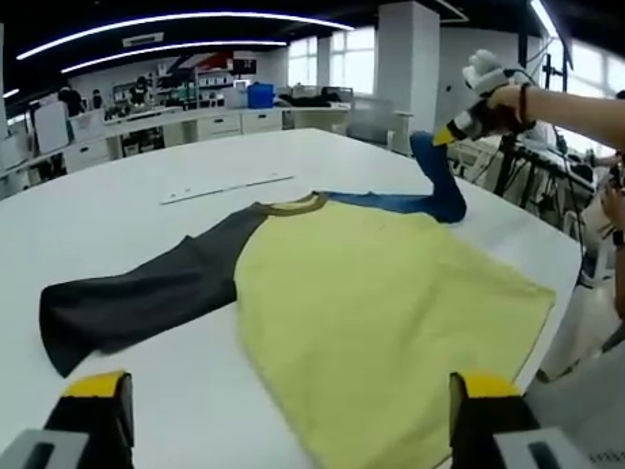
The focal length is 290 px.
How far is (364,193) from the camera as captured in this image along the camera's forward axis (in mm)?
560

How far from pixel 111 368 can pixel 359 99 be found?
3.238 m

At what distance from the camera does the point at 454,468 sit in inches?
2.38

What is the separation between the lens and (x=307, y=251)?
36.5 centimetres

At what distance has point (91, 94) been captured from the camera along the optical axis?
4122 millimetres

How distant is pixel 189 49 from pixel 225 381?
683.8 centimetres

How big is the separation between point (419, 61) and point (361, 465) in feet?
15.296

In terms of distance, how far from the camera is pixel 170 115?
2.424 meters

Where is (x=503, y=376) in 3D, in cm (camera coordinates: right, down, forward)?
(18.2, 12.5, 19.7)

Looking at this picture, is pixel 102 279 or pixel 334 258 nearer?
pixel 102 279

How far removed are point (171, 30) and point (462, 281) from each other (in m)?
6.209

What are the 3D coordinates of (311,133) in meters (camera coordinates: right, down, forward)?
(0.000, -0.418, 1.135)

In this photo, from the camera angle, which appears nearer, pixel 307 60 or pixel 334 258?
pixel 334 258

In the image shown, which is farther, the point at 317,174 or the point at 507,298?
the point at 317,174

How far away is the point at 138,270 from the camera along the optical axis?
0.306 meters

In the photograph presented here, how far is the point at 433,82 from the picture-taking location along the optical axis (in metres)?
3.822

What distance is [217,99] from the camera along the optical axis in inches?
187.20

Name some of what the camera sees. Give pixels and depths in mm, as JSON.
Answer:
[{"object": "dark grey sleeve", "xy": [133, 302], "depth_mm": 253}, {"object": "thin white strip", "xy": [225, 189], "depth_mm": 559}, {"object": "blue sleeve", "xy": [419, 202], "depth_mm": 510}]
